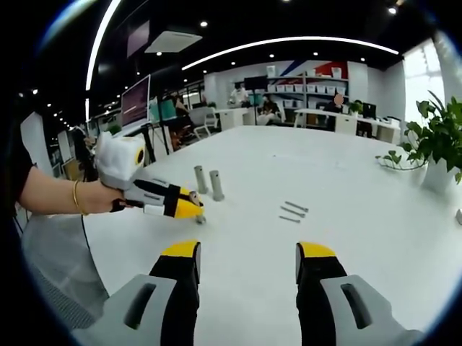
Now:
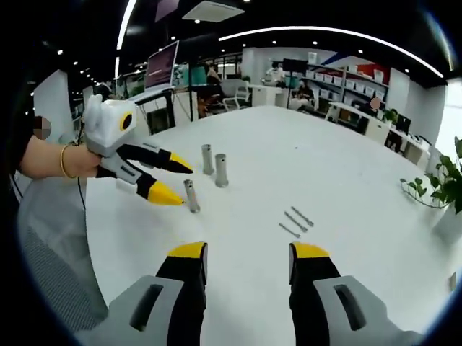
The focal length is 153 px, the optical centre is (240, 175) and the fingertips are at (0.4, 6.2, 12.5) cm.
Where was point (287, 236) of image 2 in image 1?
[287, 224]
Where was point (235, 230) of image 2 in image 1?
[242, 230]
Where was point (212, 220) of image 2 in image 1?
[219, 228]
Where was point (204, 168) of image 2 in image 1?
[199, 189]
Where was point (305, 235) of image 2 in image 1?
[304, 220]
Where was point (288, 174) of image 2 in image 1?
[274, 177]
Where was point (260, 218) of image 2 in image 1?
[261, 216]
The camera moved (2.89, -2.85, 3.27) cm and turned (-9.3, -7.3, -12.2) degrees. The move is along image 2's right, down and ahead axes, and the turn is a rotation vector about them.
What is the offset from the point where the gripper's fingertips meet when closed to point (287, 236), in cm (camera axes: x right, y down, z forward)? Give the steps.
In image 1: (287, 224)
Lens distortion: small
Without the rotation = (287, 224) rotated by (9.3, 7.3, 12.2) degrees = (298, 210)
Disparity in y = 210 - 236 = -26 px
Pixels from centre = 210 - 175 = 35 px
Depth = (focal length * move down - pixels from centre * move ahead) / disparity = (153 * (-2.85) - 35 * 3.27) / (-26) = (-436.05 - 114.45) / (-26) = -550.5 / (-26) = 21.2 cm
Right of the camera: about 7.0 cm
Down from the camera: about 9.2 cm
From the fingertips = (right, down, depth) - fingertips = (7.0, 9.2, 21.2) - (0.4, 6.2, 12.5) = (6.6, 3.0, 8.7) cm
Would closing now pinch that exact spot? no
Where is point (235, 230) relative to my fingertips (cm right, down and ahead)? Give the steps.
In image 1: (242, 230)
Lens distortion: small
Without the rotation = (242, 230) rotated by (9.3, 7.3, 12.2) degrees = (252, 205)
Disparity in y = 205 - 230 = -25 px
Pixels from centre = 205 - 175 = 30 px
Depth = (focal length * move down - pixels from centre * move ahead) / disparity = (153 * (-2.85) - 30 * 3.27) / (-25) = (-436.05 - 98.1) / (-25) = -534.15 / (-25) = 21.4 cm
Right of the camera: about -0.7 cm
Down from the camera: about 7.9 cm
From the fingertips = (right, down, depth) - fingertips = (-0.7, 7.9, 21.4) - (0.4, 6.2, 12.5) = (-1.1, 1.7, 8.9) cm
Would closing now pinch that exact spot? no
